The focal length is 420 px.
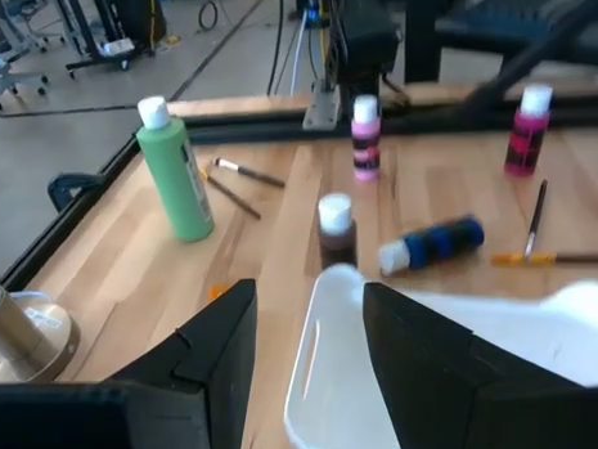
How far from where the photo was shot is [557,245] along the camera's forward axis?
416 millimetres

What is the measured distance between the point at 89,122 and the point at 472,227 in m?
3.027

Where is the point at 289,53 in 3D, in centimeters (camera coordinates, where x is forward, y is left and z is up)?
(327.6, 7.6, 134.7)

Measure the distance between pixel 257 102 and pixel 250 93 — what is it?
2.287 m

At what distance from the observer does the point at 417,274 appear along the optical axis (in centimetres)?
40.6

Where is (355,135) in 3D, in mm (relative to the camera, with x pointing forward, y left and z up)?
(507, -67, 107)

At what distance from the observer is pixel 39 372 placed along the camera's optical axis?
0.345 m

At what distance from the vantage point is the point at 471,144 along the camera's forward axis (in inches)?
22.42

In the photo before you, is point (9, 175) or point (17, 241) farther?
point (9, 175)

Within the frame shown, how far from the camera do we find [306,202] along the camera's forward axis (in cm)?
51.4

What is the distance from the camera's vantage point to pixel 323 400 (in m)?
0.280

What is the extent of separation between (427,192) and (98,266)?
0.394 metres

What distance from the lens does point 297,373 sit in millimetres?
251

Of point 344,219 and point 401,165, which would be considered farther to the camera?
point 401,165

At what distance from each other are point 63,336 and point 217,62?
3.479 m

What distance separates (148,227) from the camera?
51.3cm

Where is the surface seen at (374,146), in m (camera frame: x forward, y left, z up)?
(0.511, -0.091, 0.095)

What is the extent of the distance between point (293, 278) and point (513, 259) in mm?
208

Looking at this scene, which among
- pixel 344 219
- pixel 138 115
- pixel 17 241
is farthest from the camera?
pixel 138 115

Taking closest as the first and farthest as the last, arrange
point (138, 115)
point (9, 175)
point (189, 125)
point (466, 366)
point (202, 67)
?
point (466, 366)
point (189, 125)
point (9, 175)
point (138, 115)
point (202, 67)

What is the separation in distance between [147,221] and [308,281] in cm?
23.8

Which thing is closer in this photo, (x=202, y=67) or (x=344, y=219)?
(x=344, y=219)

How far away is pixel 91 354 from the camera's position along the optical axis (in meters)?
0.373
